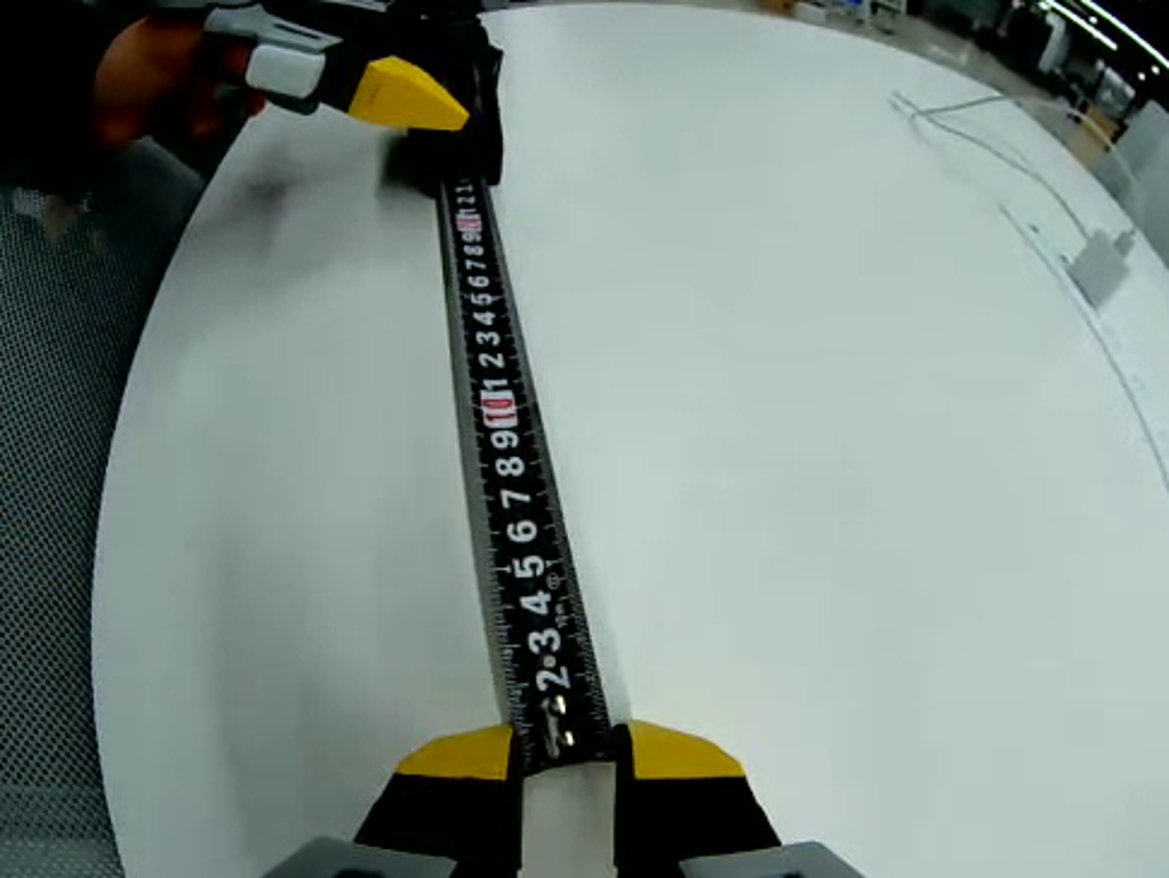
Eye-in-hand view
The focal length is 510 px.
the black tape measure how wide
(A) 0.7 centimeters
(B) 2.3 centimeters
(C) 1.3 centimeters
B
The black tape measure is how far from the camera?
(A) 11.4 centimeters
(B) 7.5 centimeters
A
